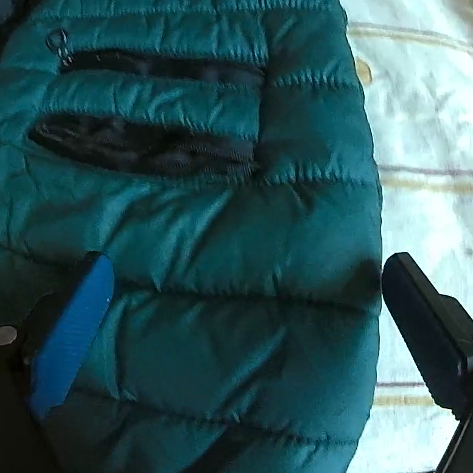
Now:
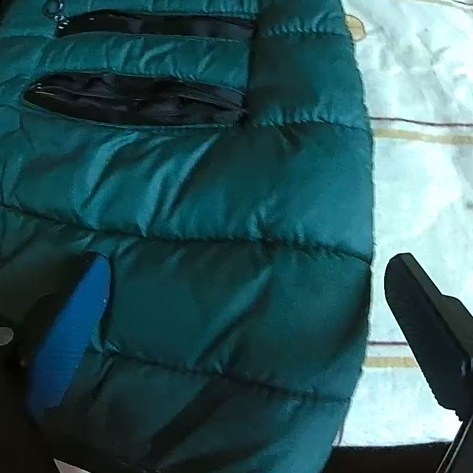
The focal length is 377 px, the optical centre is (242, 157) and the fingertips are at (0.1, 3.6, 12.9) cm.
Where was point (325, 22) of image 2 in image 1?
[336, 73]
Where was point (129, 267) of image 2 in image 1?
[145, 323]
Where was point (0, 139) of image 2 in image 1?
[5, 180]
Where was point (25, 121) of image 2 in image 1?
[30, 163]
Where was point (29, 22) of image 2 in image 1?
[32, 55]
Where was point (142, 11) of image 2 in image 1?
[149, 52]
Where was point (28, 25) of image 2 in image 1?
[31, 58]
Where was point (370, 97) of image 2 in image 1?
[377, 146]
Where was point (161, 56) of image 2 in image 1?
[171, 103]
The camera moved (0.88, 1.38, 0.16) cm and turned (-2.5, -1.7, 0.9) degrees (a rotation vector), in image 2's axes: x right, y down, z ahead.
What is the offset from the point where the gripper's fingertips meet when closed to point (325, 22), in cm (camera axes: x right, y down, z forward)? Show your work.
Same point in image 1: (336, 73)
Lens distortion: too large to triangulate
Depth by eye ~ 15.1 cm
Right of the camera ~ 3.6 cm
Down from the camera ~ -5.7 cm
From the fingertips = (right, down, depth) - fingertips = (3.6, -5.7, 15.1) - (0.1, 3.6, 12.9) = (3.5, -9.3, 2.2) cm
Between the fingers? no
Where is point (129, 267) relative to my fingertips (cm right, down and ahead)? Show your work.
Same point in image 1: (145, 323)
Lens distortion: too large to triangulate
Depth by eye ~ 11.1 cm
Right of the camera ~ -3.5 cm
Down from the camera ~ 3.5 cm
From the fingertips = (right, down, depth) - fingertips = (-3.5, 3.5, 11.1) - (0.1, 3.6, 12.9) = (-3.6, -0.1, -1.8) cm
Between the fingers? maybe
